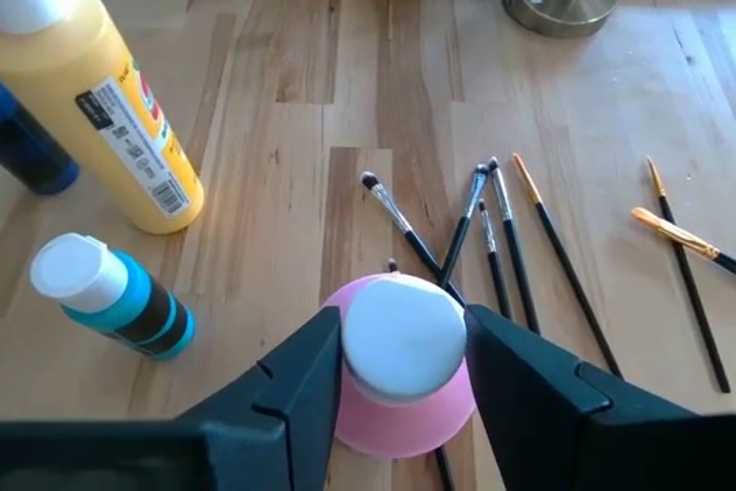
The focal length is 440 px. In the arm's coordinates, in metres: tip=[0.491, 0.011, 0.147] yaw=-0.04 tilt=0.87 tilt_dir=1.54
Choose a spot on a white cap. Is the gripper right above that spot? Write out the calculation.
White cap: at (393, 340)
Where the gripper would land: (411, 320)
Error right in the image ≈ -0.005 m
Error up in the image ≈ -0.009 m
Image right, in the arm's axes = (cos(yaw), sin(yaw)) = (cos(-0.04), sin(-0.04)) = (0.999, -0.040)
Image up, in the arm's axes = (-sin(yaw), cos(yaw)) = (0.040, 0.999)
Move = error right × image right + error up × image up = -0.005 × (0.999, -0.040) + (-0.009) × (0.040, 0.999) = (-0.005, -0.009) m
New position = tip + move = (0.491, 0.011) + (-0.005, -0.009) = (0.486, 0.002) m
Length of the move = √((-0.005)² + (-0.009)²) = 0.010 m
Lined up (within 0.02 m)? 0.010 < 0.02, so yes
